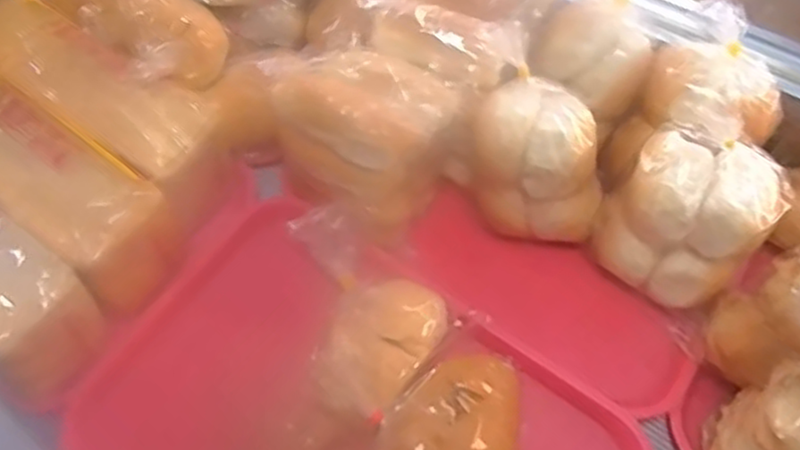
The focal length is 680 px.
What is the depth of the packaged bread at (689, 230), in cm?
57.4
